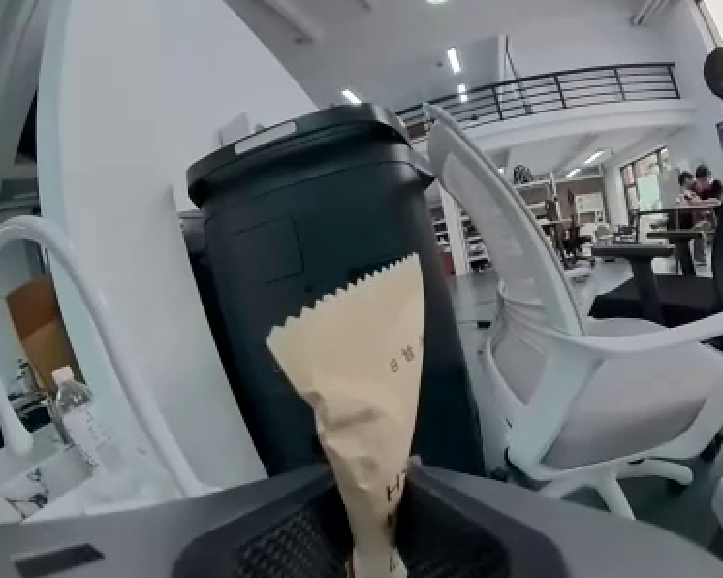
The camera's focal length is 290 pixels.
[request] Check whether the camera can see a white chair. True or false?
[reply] True
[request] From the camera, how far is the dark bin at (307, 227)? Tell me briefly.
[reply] Maybe 57.8 centimetres.
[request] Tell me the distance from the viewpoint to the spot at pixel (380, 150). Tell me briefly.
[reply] I'd estimate 56.0 centimetres.
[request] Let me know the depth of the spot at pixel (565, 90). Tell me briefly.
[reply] 360.3 centimetres from the camera.
